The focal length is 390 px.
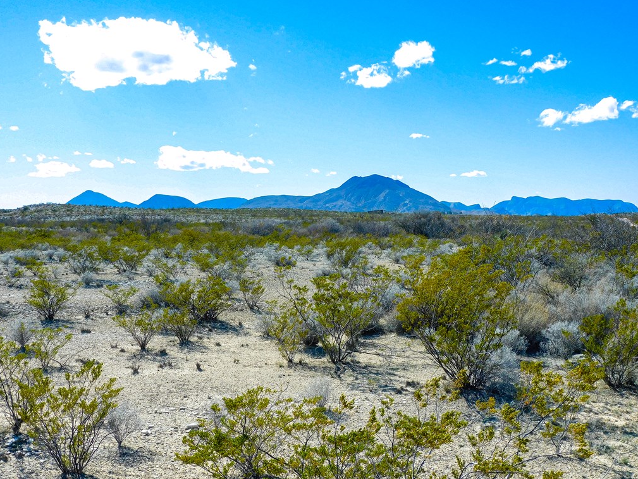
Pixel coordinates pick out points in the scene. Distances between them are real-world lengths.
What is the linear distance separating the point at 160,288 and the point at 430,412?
8382 mm

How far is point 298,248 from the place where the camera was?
21528mm

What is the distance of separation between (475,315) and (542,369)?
1652 mm

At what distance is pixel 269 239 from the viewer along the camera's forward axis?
24.6m

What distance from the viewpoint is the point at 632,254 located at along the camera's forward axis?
12.0m

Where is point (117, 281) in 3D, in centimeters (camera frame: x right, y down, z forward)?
(-728, 154, 1389)

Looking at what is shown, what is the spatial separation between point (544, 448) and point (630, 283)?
281 inches

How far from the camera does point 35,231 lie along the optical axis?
85.7 feet

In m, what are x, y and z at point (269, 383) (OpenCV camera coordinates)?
(-0.77, 2.24, 5.98)

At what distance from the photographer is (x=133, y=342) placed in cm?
785

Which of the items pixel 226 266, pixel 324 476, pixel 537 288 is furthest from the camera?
pixel 226 266

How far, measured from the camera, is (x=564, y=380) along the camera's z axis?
6.12 meters

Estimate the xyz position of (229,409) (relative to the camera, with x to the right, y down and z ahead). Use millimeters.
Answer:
(-822, 1558, 3520)

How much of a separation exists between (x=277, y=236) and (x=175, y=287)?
15.7m

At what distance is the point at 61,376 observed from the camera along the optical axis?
5925mm

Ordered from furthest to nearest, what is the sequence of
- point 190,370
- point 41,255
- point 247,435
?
point 41,255 → point 190,370 → point 247,435

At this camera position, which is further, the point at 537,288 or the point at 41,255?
the point at 41,255

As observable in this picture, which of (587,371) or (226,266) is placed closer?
(587,371)

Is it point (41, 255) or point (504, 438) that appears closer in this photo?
point (504, 438)

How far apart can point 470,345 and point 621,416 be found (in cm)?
190

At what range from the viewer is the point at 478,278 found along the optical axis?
676cm

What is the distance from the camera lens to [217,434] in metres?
3.07

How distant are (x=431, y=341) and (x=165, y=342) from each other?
548 centimetres
